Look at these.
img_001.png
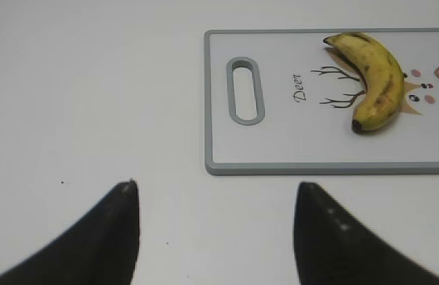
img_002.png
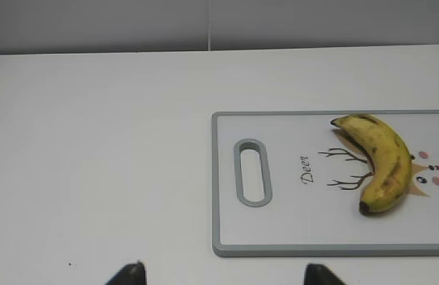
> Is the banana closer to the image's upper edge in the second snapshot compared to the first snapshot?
No.
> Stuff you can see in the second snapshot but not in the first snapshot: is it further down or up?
Up.
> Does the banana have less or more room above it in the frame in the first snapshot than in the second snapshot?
Less.
